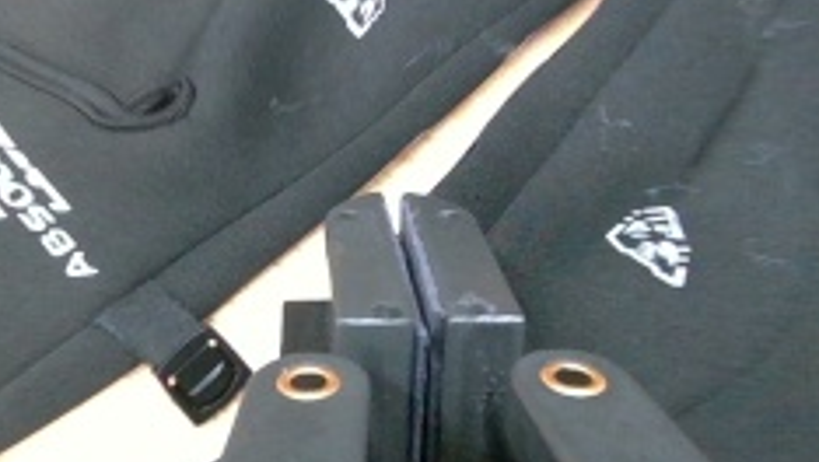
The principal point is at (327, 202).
- Please provide the camera-relative position of the small white logo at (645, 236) as an (x, y, z) triple in cm, using the convention x right, y down, z forward.
= [5.6, 0.6, 13.4]
- Identify the glove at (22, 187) and give its position relative to the camera as x, y, z in cm, using the axes x right, y down, z forward.
= [-5.4, -0.3, 13.5]
